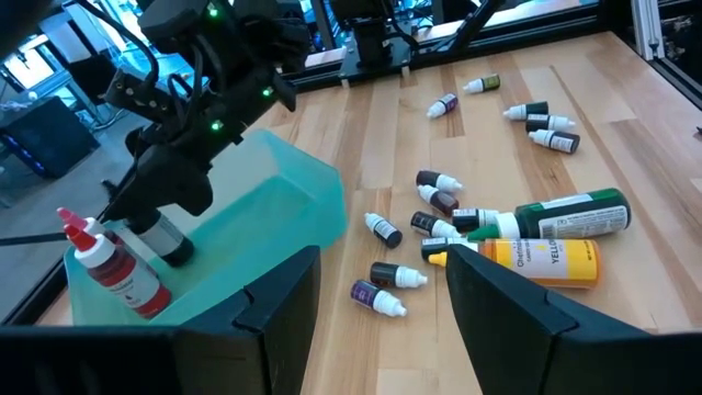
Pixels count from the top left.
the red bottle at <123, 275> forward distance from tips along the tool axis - 18 cm
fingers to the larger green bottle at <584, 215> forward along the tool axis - 16 cm
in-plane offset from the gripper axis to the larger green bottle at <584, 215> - 17 cm to the right / 5 cm down
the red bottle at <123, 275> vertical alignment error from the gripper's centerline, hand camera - 12 cm down
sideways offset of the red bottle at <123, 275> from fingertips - 22 cm to the left
